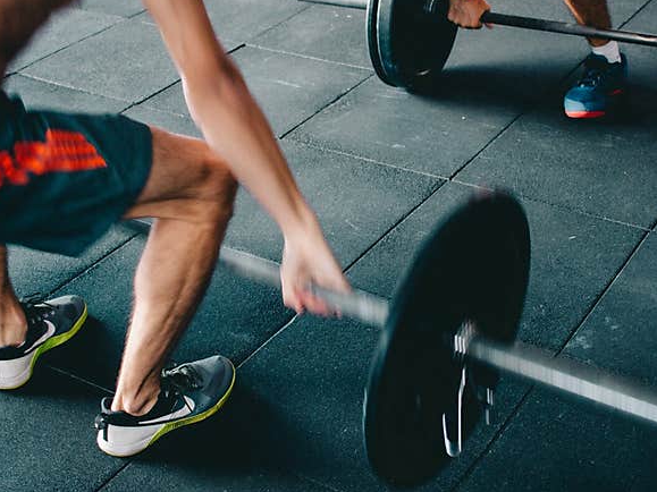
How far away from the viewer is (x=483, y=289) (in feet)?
4.74

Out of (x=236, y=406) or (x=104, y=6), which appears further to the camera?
(x=104, y=6)

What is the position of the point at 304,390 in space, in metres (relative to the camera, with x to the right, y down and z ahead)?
(-0.05, 0.30, 1.82)

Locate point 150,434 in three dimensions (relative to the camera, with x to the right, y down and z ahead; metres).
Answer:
(-0.35, 0.37, 1.69)

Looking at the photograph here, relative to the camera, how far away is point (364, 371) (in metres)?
1.85

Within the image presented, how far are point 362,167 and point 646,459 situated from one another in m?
1.26

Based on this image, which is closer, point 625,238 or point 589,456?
point 589,456

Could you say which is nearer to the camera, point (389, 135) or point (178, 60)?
point (178, 60)

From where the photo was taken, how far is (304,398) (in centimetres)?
180

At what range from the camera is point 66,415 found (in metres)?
1.80

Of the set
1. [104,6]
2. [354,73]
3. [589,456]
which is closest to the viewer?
[589,456]

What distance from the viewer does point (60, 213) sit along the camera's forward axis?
1378 millimetres

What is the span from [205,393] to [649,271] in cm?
109

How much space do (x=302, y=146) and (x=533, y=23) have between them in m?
0.77

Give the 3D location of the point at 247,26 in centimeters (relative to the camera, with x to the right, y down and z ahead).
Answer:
(-32, -86, 348)

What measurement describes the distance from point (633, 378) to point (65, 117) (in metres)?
1.20

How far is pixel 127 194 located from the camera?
1.39 meters

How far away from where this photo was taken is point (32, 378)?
1.89 m

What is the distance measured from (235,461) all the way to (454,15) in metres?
1.59

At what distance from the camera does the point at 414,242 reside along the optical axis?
87.7 inches

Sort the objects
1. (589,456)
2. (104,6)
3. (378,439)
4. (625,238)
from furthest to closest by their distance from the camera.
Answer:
(104,6) → (625,238) → (589,456) → (378,439)

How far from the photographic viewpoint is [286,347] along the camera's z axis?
1935 millimetres

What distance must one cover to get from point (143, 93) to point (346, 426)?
5.64 ft
